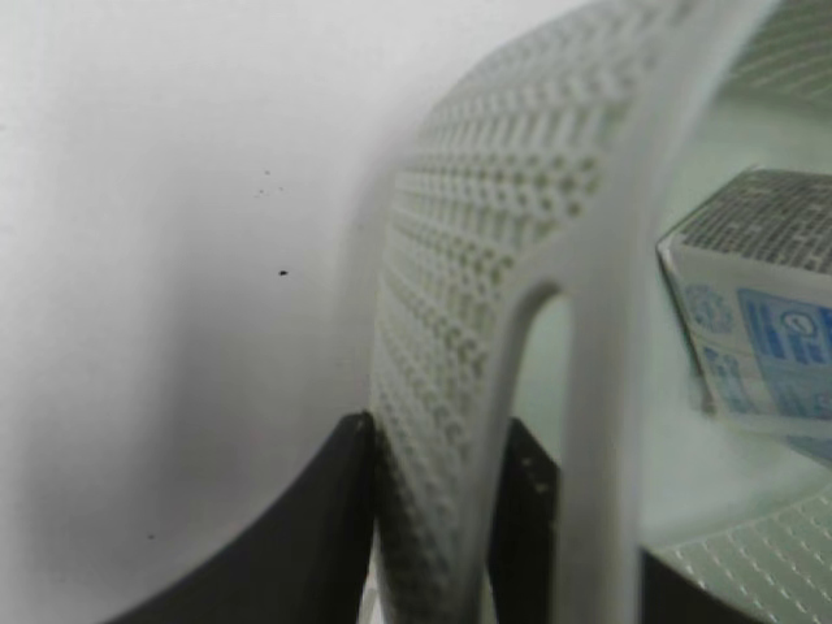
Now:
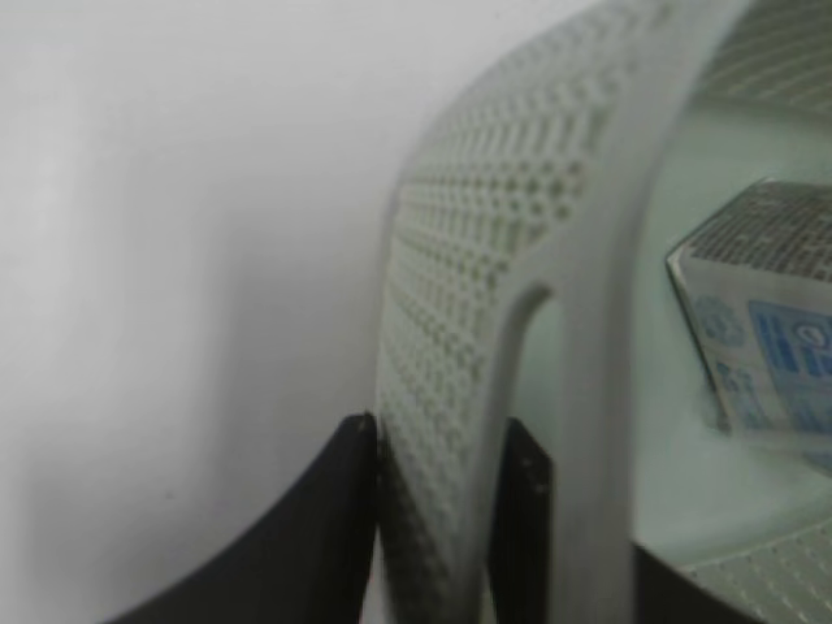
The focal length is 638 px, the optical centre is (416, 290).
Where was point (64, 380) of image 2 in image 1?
out of view
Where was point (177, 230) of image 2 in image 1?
out of view
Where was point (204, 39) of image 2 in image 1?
out of view
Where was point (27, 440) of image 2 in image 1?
out of view
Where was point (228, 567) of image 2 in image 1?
on the gripper
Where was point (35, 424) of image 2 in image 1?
out of view
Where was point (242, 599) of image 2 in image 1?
on the gripper
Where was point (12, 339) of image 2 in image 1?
out of view
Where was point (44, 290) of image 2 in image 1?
out of view
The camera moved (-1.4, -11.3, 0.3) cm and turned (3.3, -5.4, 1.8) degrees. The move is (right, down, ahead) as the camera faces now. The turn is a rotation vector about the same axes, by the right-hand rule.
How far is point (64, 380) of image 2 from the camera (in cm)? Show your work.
Match in image 1: out of view, so can't triangulate
Depth: about 14.9 cm
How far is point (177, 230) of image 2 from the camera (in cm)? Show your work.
Match in image 1: out of view, so can't triangulate
Depth: about 15.4 cm
